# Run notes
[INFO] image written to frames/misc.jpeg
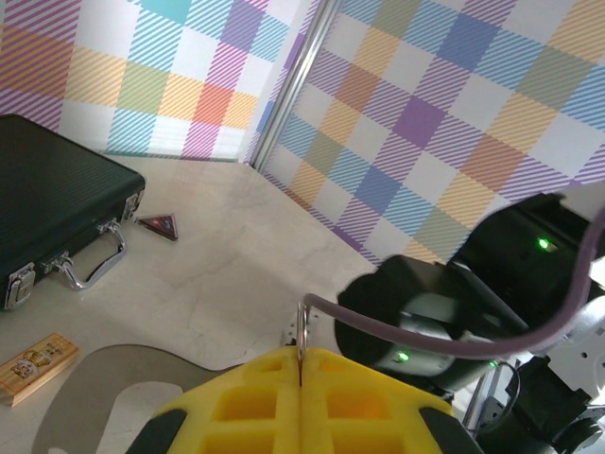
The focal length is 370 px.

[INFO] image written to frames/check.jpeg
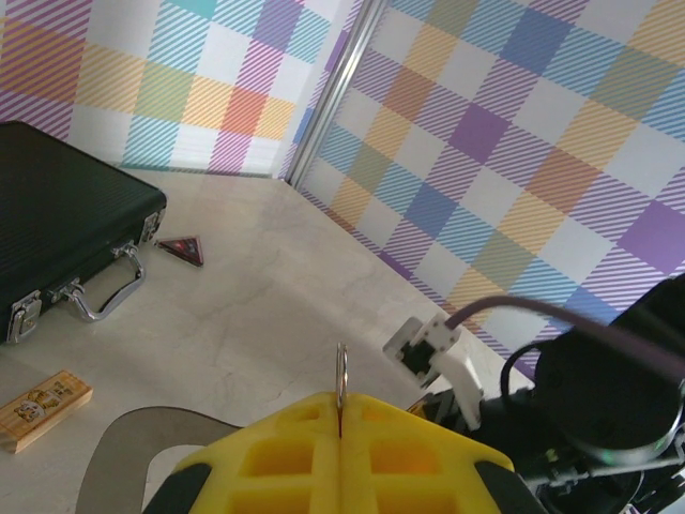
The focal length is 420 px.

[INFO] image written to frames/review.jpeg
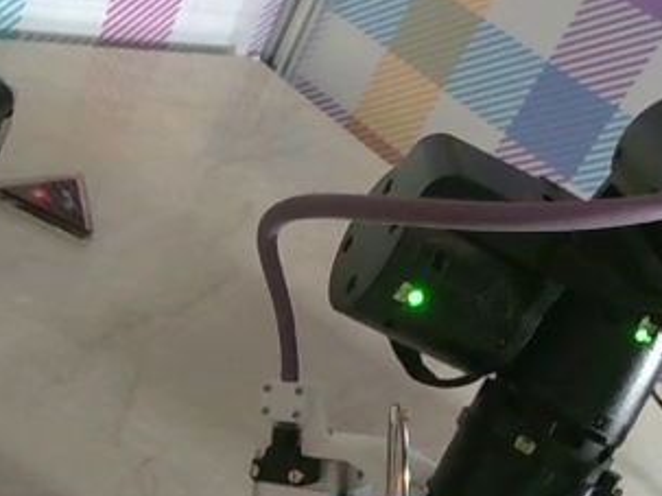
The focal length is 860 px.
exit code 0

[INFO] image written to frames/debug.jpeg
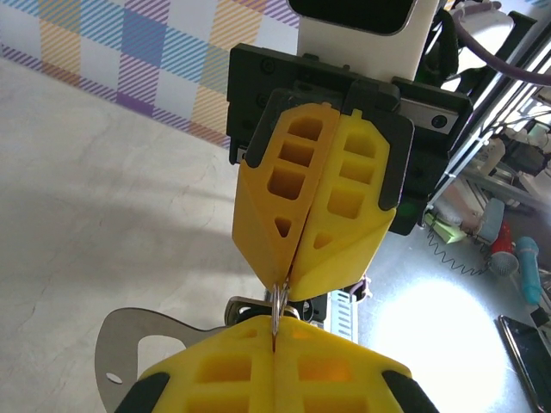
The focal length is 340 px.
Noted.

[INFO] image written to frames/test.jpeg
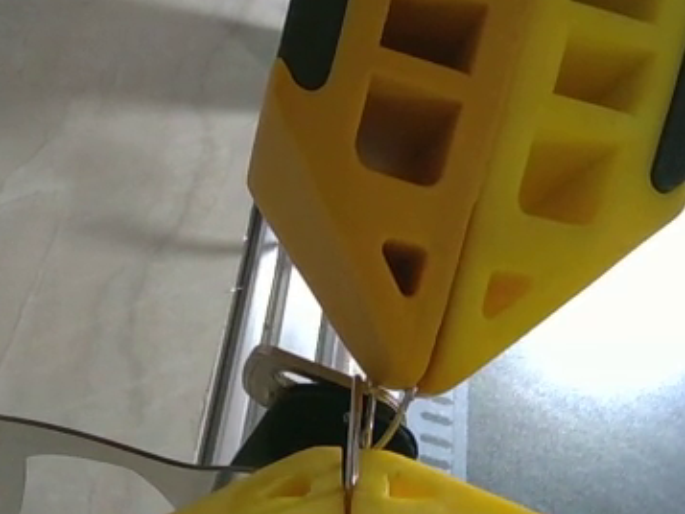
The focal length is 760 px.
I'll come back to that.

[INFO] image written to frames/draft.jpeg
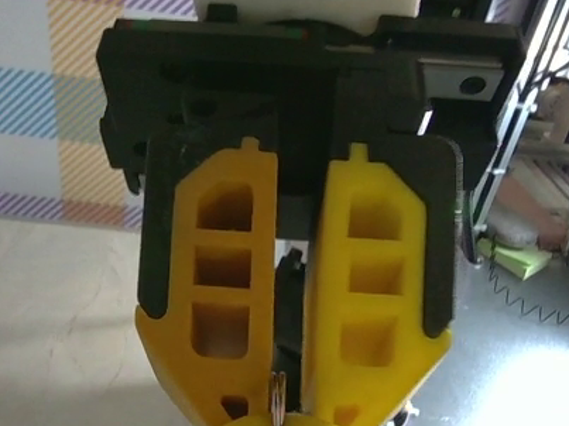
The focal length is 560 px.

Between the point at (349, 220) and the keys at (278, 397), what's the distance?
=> Approximately 1.5 inches.
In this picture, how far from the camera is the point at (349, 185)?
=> Approximately 4.2 inches.
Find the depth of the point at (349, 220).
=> Approximately 4.4 inches.
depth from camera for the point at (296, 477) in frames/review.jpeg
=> Approximately 13.4 inches.
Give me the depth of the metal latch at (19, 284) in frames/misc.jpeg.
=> Approximately 12.6 inches.
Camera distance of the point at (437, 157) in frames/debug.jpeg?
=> Approximately 5.7 inches.
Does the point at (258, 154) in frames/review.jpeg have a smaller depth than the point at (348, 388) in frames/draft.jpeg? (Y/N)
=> N.
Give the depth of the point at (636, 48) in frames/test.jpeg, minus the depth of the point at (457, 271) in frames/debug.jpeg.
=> -23.1 inches.
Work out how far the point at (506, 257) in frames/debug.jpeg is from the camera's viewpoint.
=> Approximately 27.4 inches.
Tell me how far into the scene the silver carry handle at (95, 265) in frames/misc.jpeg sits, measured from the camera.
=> Approximately 16.8 inches.
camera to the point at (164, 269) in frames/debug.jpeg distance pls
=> Approximately 17.3 inches.
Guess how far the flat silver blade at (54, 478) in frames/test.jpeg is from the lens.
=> Approximately 12.4 inches.
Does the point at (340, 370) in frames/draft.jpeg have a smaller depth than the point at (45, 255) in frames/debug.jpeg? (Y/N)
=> Y.
